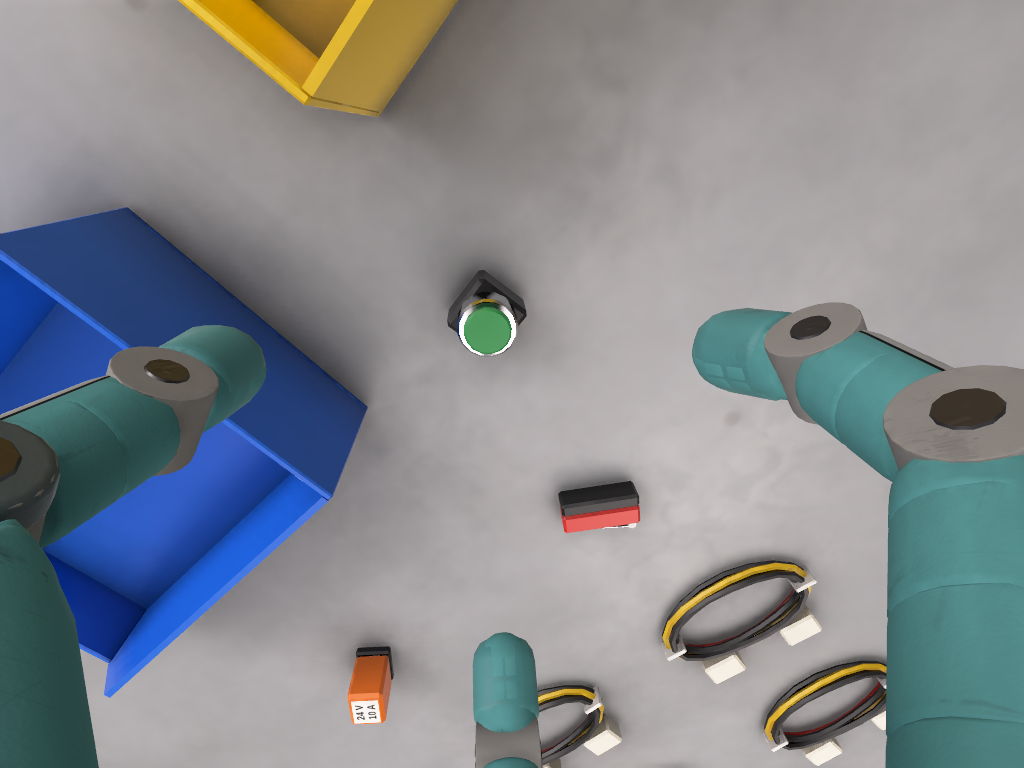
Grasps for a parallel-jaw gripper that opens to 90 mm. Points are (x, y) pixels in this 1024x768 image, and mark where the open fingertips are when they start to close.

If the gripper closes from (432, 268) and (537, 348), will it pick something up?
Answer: Yes

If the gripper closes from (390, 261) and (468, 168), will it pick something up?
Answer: No

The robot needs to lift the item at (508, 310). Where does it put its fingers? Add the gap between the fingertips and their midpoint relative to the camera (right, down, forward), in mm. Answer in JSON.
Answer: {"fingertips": [[443, 278], [527, 340]], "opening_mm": 51, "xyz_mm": [-12, -35, 265]}

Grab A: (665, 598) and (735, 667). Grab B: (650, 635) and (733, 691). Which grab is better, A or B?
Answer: A

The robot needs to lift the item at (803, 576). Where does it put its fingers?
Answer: [[721, 567], [751, 657]]

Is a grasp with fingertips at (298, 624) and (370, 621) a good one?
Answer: No

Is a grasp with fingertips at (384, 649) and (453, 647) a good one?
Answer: No

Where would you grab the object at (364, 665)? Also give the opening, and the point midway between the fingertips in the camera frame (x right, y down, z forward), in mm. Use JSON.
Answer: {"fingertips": [[340, 672], [408, 667]], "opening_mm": 44, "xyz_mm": [-90, 187, 361]}

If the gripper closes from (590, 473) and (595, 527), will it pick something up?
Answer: Yes

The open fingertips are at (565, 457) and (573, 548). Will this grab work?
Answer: Yes

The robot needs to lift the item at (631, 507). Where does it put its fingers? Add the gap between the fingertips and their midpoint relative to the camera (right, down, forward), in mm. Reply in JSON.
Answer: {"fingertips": [[525, 505], [666, 498]], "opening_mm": 83, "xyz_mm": [49, 69, 322]}

